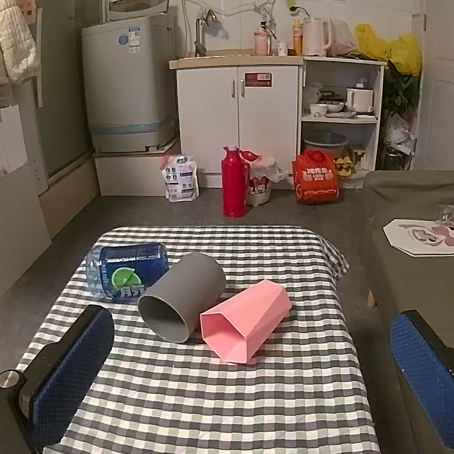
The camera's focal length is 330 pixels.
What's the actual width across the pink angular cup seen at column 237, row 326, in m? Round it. 0.06 m
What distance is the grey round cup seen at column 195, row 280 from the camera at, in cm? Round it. 38 cm
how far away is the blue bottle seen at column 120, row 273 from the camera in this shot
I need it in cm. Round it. 40 cm
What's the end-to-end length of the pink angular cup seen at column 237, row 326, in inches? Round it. 4 in
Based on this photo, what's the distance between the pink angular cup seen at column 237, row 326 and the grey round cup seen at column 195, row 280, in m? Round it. 0.09 m
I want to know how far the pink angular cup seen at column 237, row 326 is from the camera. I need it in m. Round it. 0.31 m
